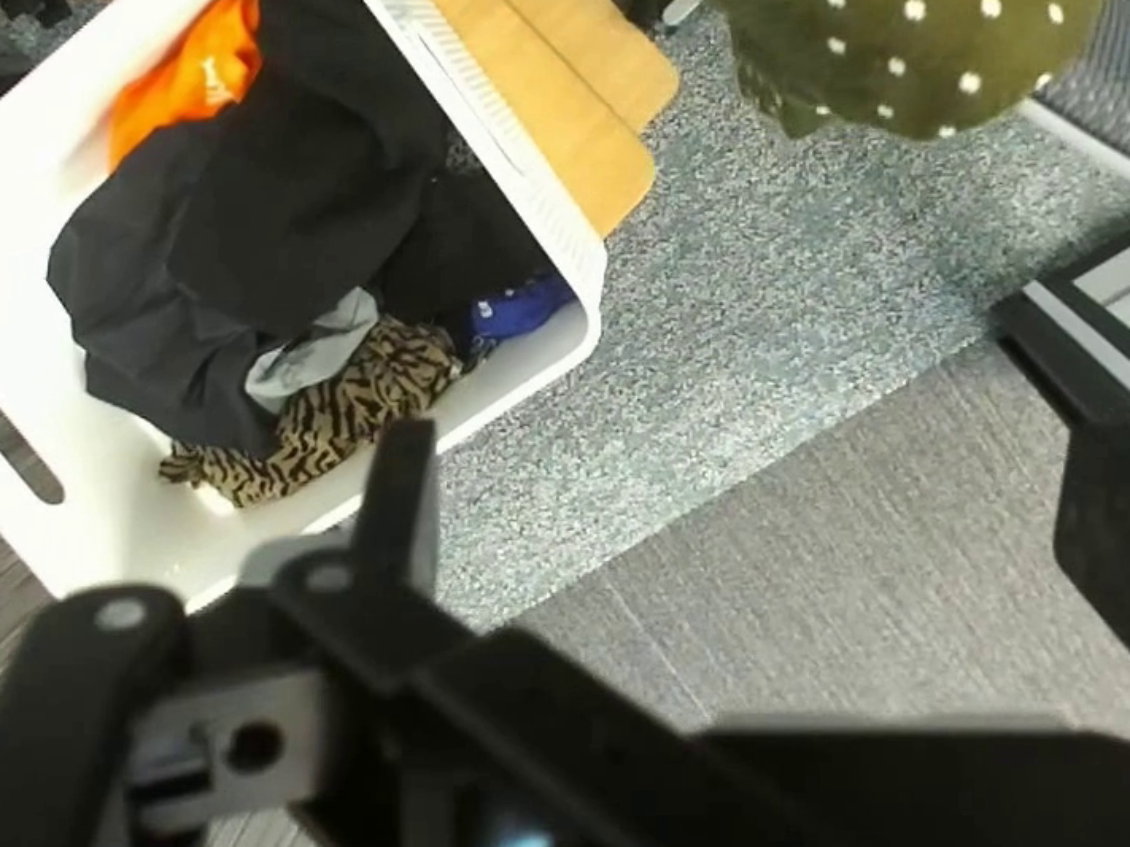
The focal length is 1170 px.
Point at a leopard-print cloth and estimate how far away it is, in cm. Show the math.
Pixel: (398, 371)
Endpoints: (296, 393), (339, 463)
Apparent span = sqrt((339 - 296)^2 + (463 - 393)^2) = 82 px
Actual span ≈ 5.6 cm
Distance = focal length * actual span / apparent span = 1170 * 5.6 / 82 = 79.9 cm
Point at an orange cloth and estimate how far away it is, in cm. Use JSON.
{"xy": [186, 89], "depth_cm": 71.6}
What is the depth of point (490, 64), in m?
0.721
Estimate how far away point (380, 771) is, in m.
0.102
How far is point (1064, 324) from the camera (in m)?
1.276
